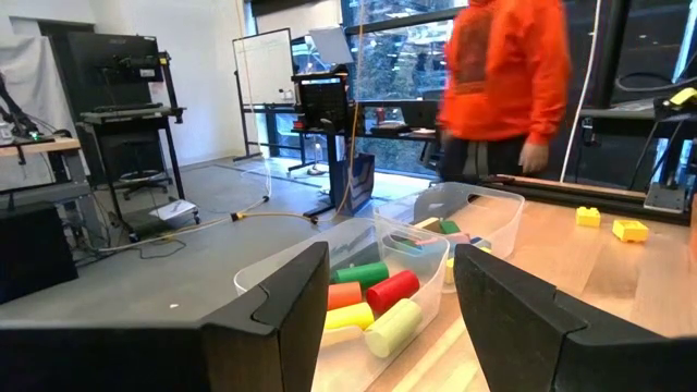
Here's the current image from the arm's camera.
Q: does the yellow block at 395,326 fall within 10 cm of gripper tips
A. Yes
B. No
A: B
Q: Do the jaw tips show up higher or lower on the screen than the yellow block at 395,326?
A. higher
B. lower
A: A
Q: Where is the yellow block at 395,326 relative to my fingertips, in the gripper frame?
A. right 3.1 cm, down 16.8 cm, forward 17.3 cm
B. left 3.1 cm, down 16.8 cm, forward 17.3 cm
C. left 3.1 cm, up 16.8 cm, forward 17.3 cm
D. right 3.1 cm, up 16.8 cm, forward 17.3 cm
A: A
